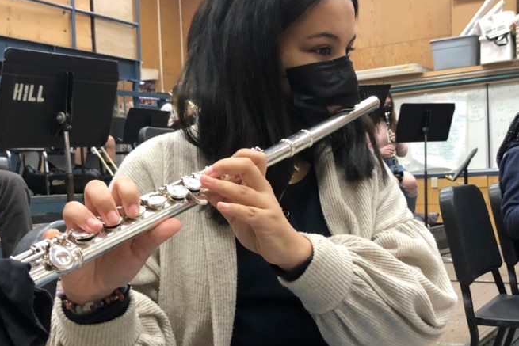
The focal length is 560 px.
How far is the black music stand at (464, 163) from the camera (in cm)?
419.9
